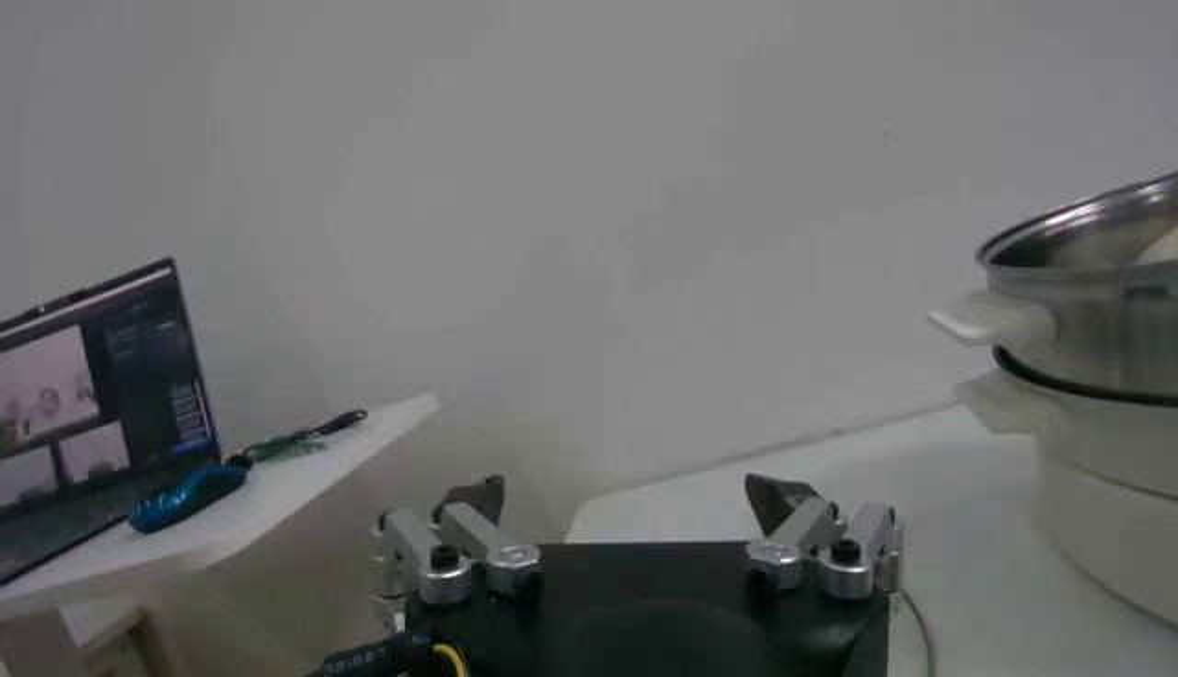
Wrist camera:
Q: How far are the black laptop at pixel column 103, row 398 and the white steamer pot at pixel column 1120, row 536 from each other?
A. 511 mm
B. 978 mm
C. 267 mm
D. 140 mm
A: B. 978 mm
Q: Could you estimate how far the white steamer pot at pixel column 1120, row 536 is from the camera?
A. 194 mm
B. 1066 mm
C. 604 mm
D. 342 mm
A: D. 342 mm
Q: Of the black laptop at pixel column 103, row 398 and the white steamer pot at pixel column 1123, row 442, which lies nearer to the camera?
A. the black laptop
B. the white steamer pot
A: B. the white steamer pot
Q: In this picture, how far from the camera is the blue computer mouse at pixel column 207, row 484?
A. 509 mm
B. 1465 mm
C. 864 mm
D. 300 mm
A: A. 509 mm
